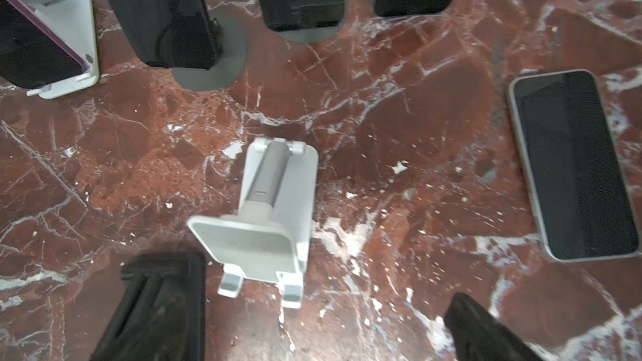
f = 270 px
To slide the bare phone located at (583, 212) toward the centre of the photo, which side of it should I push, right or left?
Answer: right
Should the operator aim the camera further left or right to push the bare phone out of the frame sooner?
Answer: left
